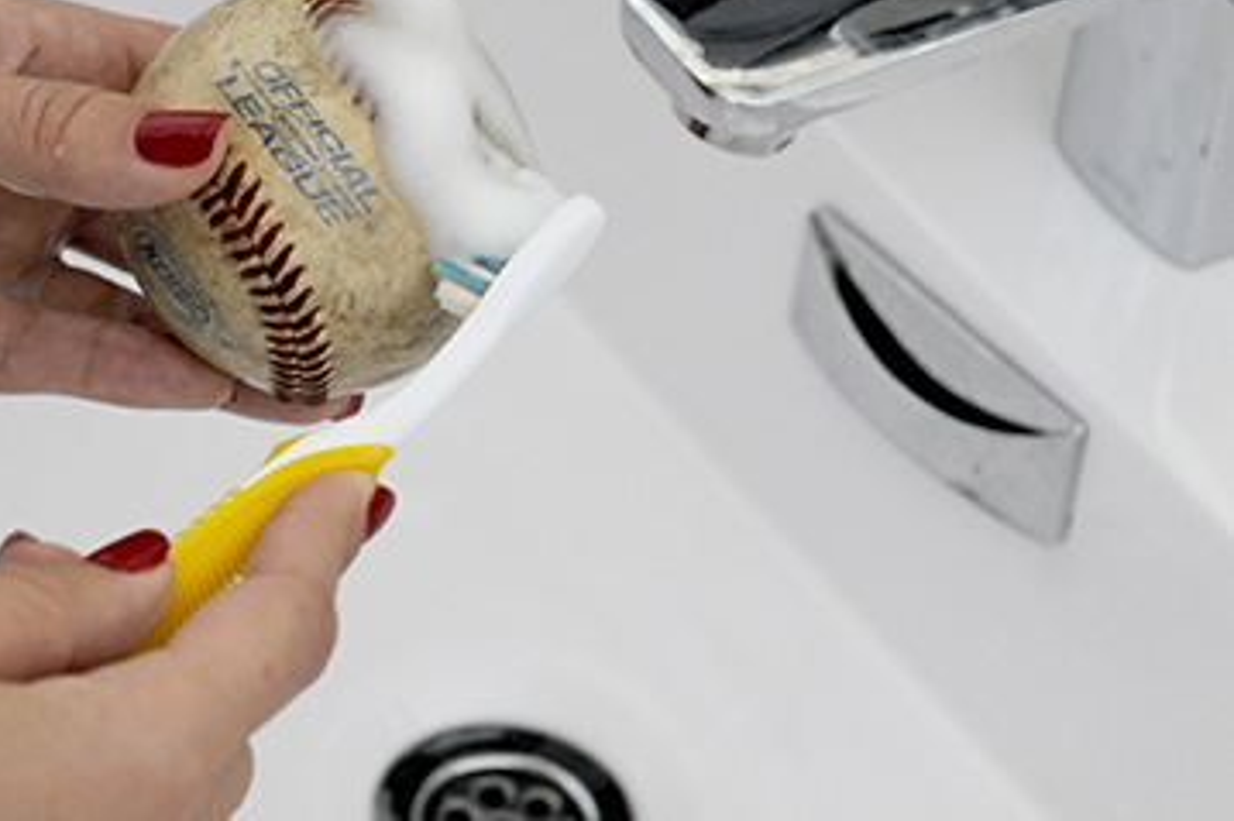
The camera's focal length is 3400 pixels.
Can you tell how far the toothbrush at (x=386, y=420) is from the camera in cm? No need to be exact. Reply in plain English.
Approximately 57 cm.

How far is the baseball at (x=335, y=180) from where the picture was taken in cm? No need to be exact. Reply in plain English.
That's 56 cm.

